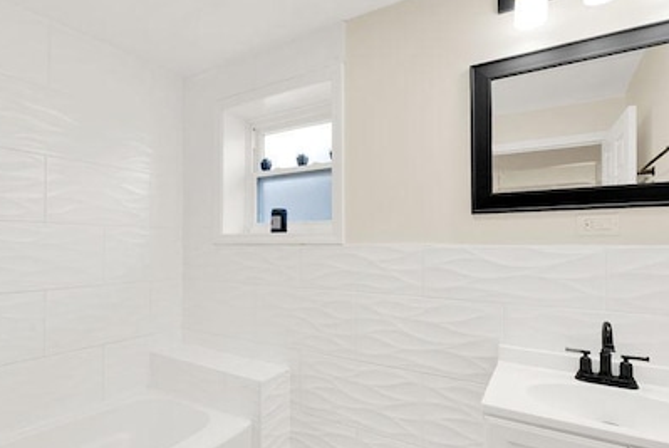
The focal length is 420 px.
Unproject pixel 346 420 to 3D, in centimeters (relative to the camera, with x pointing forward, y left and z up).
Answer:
(202, -4, -94)

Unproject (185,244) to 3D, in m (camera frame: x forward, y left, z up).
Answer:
(2.61, 0.99, -0.13)

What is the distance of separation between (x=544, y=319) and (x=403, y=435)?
2.53ft

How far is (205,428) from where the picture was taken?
73.3 inches

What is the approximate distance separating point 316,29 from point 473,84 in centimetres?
87

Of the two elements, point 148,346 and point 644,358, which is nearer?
point 644,358

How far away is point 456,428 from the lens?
1805 millimetres

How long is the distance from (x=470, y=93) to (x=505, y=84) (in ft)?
0.41

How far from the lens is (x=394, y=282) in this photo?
1.94 meters

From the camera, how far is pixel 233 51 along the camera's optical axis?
7.74 feet

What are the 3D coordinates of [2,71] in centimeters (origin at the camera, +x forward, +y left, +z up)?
(167, 148, 68)

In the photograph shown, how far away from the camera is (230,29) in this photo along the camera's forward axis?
2.14 m

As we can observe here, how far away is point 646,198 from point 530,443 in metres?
0.91

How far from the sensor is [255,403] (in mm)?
1961

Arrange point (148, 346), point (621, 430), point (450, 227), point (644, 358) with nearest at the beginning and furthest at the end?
point (621, 430) → point (644, 358) → point (450, 227) → point (148, 346)

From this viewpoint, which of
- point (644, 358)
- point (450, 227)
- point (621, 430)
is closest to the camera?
point (621, 430)

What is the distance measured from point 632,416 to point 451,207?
0.90 m

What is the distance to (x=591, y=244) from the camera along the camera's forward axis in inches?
65.4

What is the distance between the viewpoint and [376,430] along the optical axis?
1955mm

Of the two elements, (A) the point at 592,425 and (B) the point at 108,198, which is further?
(B) the point at 108,198

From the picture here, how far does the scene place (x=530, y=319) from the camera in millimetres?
1706

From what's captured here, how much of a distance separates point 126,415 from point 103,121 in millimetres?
1589

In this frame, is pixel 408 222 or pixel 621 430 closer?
pixel 621 430
